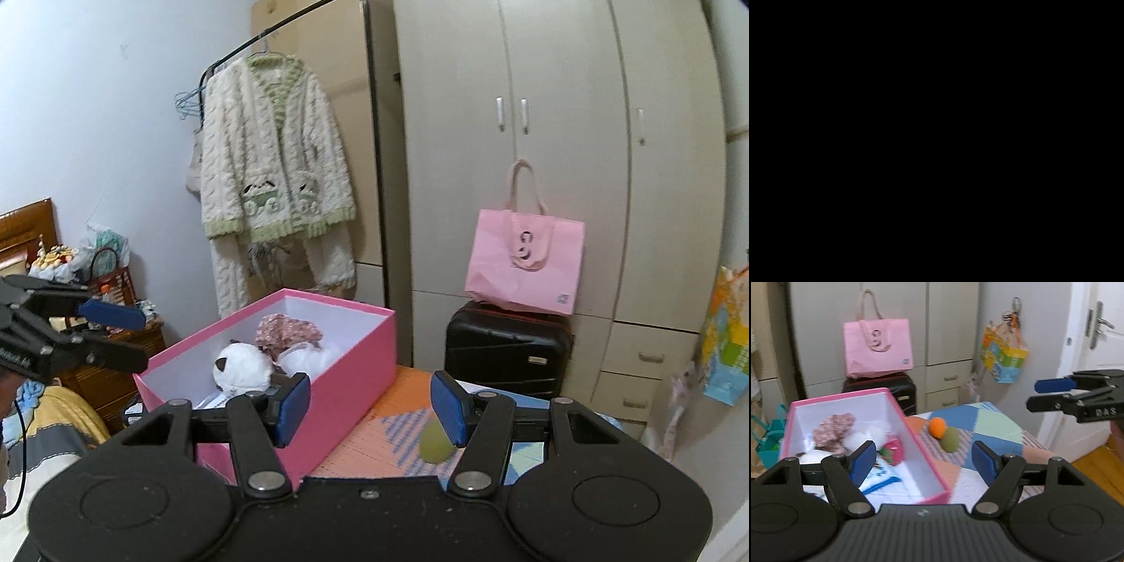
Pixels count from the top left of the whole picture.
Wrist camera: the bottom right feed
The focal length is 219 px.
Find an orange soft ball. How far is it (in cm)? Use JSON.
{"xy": [937, 427], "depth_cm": 47.6}
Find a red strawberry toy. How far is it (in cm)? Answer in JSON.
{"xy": [893, 451], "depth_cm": 38.6}
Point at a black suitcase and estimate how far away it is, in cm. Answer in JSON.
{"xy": [902, 389], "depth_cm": 102.0}
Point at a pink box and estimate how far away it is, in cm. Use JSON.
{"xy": [911, 451], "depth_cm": 34.9}
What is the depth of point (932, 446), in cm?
46.4
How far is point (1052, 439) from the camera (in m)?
0.99
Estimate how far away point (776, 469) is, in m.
0.08
